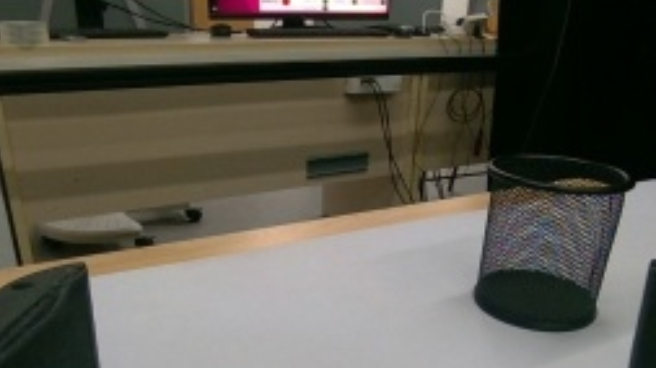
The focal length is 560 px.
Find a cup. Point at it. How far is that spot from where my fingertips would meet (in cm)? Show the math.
Where the fingertips would meet: at (349, 285), depth: about 11.4 cm
Cup: at (558, 195), depth: about 33.5 cm
Forward = object depth - fingertip depth = 33.5 - 11.4 = 22.1 cm
Right of the fingertips: about 14.4 cm
Down from the fingertips: about -3.9 cm
Total distance = sqrt(forward^2 + right^2 + down^2) = sqrt(22.1^2 + 14.4^2 + (-3.9)^2) = 26.7 cm
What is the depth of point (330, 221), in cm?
60.7
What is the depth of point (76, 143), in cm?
137.5
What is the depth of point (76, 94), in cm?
132.6
